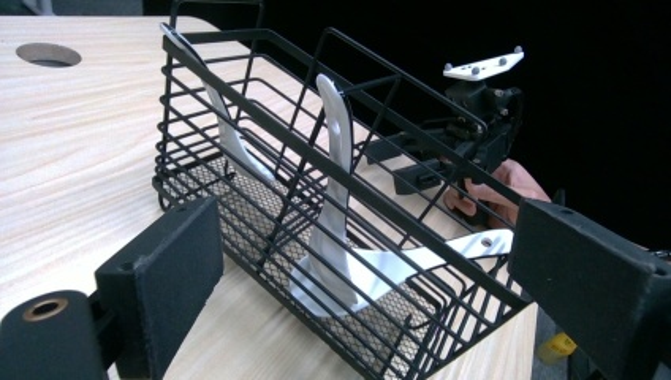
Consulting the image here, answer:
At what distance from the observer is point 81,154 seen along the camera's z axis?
0.262 metres

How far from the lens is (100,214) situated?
0.754 ft

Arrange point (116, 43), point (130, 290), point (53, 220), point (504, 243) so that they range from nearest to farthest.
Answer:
point (130, 290) → point (504, 243) → point (53, 220) → point (116, 43)

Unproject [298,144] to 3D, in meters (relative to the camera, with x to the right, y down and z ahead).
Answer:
(-0.016, -0.019, 0.144)

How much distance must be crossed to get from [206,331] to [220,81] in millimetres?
141

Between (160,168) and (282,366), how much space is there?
0.477 ft

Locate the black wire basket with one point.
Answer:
(317, 206)

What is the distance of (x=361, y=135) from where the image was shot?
17.45 inches

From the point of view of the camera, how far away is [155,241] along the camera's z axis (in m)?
0.068

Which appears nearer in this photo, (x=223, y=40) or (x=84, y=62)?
(x=223, y=40)

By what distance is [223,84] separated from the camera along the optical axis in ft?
0.513

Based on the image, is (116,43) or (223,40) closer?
(223,40)

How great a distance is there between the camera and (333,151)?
13.7cm

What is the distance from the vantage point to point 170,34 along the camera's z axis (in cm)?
16.0

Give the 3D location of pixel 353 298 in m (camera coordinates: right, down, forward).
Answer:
(0.010, 0.058, 0.185)

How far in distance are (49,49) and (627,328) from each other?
478mm

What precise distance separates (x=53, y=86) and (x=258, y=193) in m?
0.214

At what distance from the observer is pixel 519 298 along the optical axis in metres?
0.121
